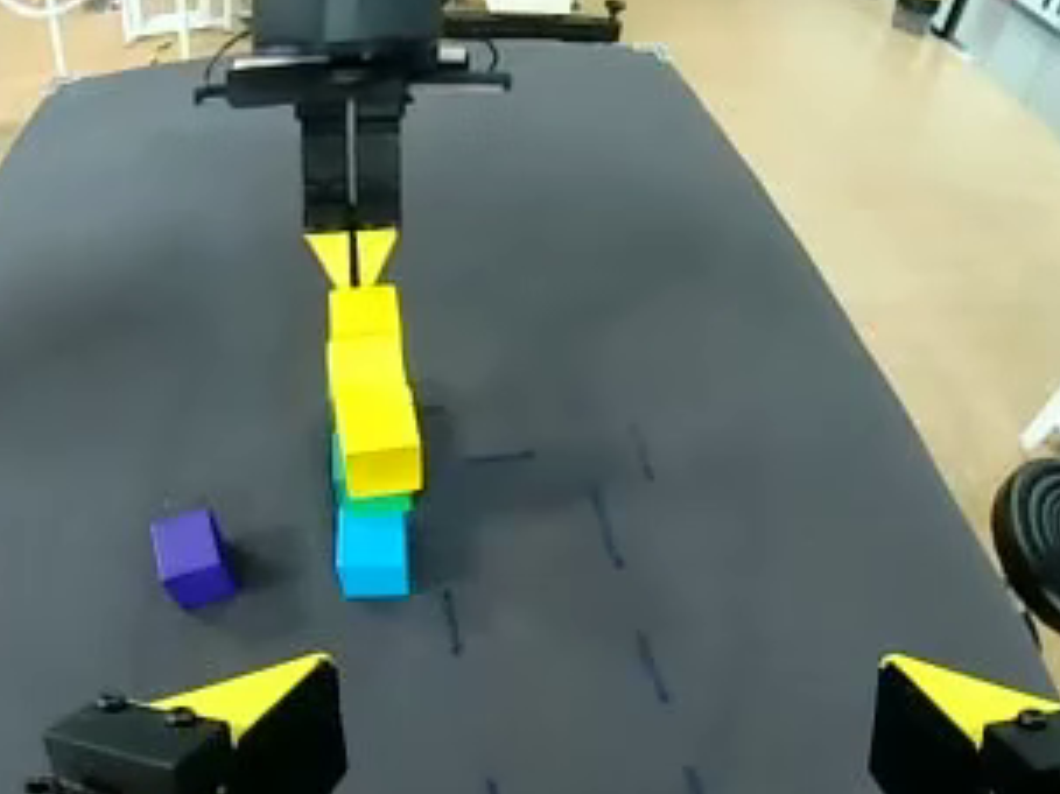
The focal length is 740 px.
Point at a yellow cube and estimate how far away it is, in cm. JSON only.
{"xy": [376, 414], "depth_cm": 27.1}
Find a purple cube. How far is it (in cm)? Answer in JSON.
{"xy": [187, 547], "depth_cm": 27.5}
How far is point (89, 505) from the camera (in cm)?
30.3
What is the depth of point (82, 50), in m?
2.07
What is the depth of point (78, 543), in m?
0.29
